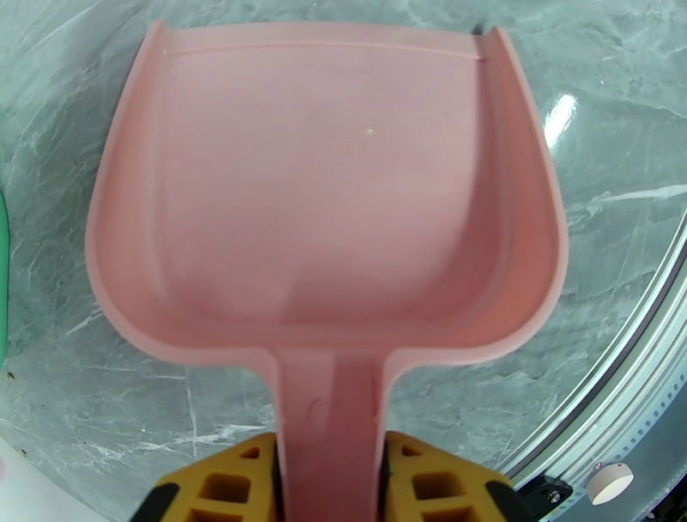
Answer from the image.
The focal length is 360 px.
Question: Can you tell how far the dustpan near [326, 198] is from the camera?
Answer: Close to 12.0 cm.

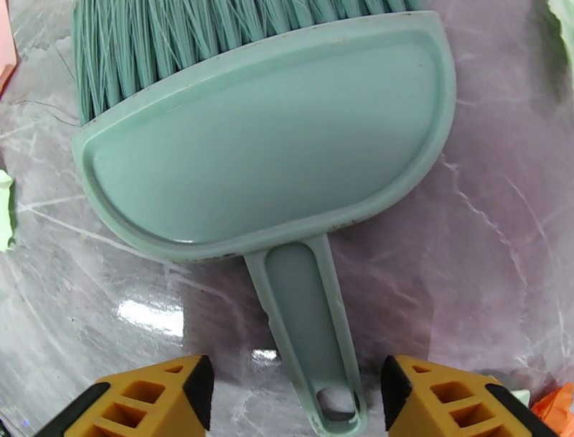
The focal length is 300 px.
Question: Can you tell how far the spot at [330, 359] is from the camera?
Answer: Close to 8.9 cm.

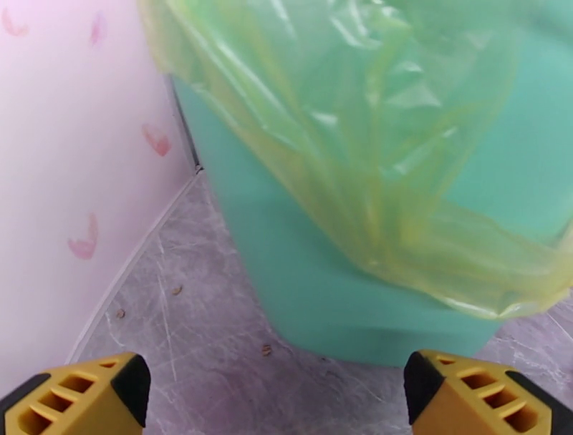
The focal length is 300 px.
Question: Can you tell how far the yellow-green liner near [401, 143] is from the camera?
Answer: Close to 6.0 cm.

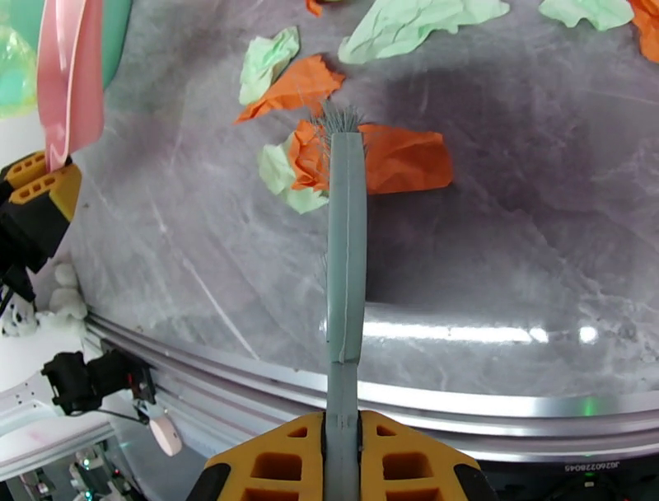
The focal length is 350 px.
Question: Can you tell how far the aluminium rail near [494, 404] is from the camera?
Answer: Close to 18.2 cm.

